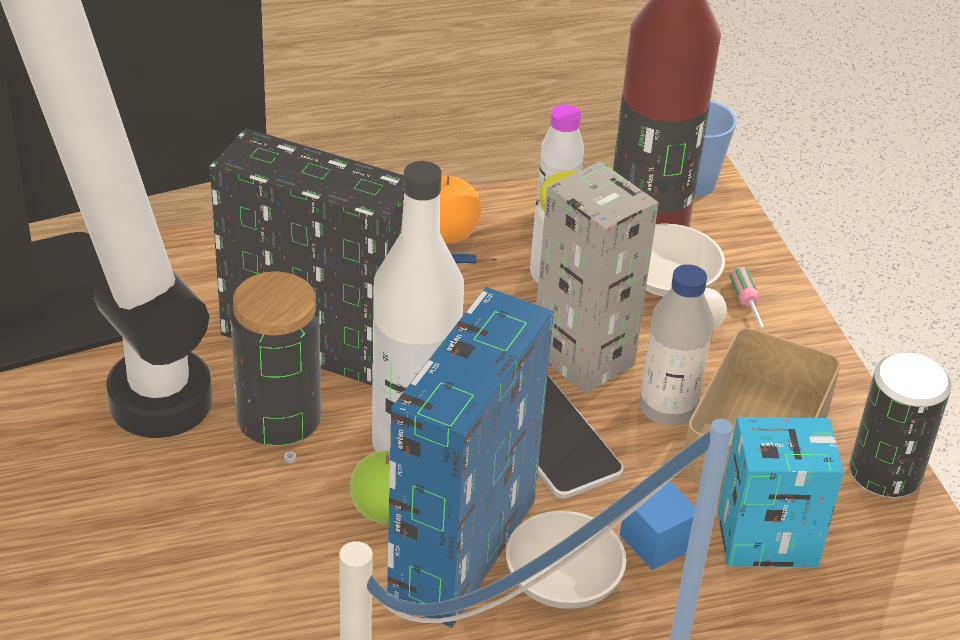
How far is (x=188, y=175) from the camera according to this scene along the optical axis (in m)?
1.675

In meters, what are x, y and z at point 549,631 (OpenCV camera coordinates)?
(0.057, 0.255, 1.428)

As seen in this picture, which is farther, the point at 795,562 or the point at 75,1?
the point at 795,562

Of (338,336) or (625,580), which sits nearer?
(625,580)

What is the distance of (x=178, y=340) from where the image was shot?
151.2 centimetres

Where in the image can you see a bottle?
(677,349)

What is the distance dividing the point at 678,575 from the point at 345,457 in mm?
315

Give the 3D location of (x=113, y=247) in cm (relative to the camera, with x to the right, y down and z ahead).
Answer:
(-30.1, -5.9, 143.0)

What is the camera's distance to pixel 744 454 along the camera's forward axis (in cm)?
142.6

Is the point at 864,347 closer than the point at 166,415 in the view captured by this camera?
No

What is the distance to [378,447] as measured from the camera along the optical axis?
156.2 centimetres

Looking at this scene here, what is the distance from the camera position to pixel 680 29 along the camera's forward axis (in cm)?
165.6

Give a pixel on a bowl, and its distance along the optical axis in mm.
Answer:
[576, 575], 1469 mm

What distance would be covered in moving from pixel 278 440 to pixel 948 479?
1656mm

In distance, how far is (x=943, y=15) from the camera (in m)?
4.015

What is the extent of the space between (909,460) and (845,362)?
18.8 centimetres

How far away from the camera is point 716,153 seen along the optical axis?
1837mm

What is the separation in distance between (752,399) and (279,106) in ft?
2.288

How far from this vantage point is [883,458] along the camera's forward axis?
1527 millimetres
